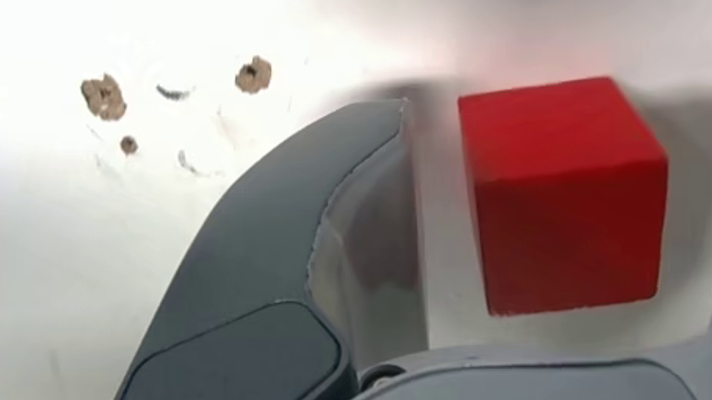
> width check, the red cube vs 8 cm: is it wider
No.
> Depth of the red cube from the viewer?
12.5 cm.
